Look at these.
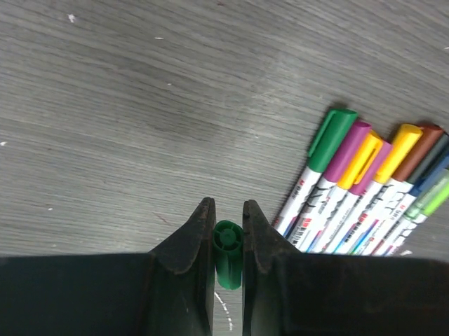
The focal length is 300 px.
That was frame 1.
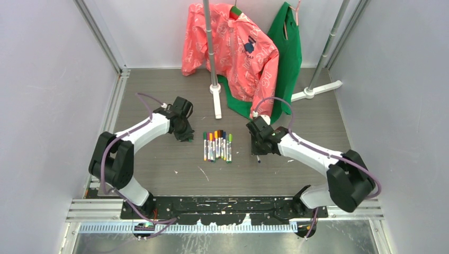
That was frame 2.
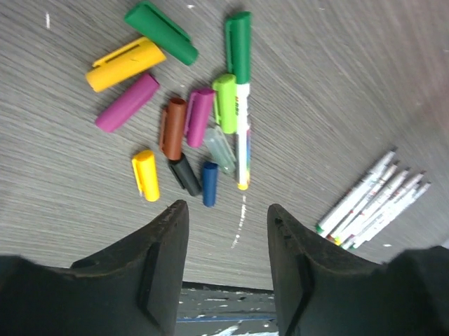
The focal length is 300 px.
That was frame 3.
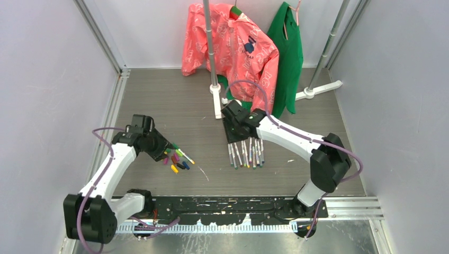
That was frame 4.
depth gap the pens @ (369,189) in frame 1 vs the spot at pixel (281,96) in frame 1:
40 mm
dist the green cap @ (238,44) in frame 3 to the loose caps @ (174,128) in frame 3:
64 mm
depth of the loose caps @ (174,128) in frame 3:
194 mm
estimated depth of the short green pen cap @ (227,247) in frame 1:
112 mm
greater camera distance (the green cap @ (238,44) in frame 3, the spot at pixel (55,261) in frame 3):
the spot at pixel (55,261) in frame 3
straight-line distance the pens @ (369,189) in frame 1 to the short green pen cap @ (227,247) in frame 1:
137 mm
